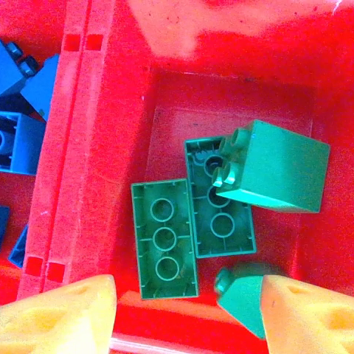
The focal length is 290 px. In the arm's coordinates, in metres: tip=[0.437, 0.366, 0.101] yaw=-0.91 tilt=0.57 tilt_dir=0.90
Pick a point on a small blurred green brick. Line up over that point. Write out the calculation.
Small blurred green brick: at (242, 296)
Going straight down, the gripper lands at: (204, 258)
Offset right in the image: about 0.019 m
Offset up in the image: about -0.017 m
Image right, in the arm's axes = (cos(yaw), sin(yaw)) = (cos(-0.91), sin(-0.91)) = (0.614, -0.790)
Image up, in the arm's axes = (-sin(yaw), cos(yaw)) = (0.790, 0.614)
Move = offset right * image right + offset up * image up = 0.019 * (0.614, -0.790) + (-0.017) * (0.790, 0.614) = (-0.002, -0.025) m
Target = tip + move = (0.437, 0.366) + (-0.002, -0.025) = (0.435, 0.341) m
Length of the move = sqrt((-0.002)^2 + (-0.025)^2) = 0.025 m
Already lined up (within 0.02 m)? 0.025 >= 0.02, so no
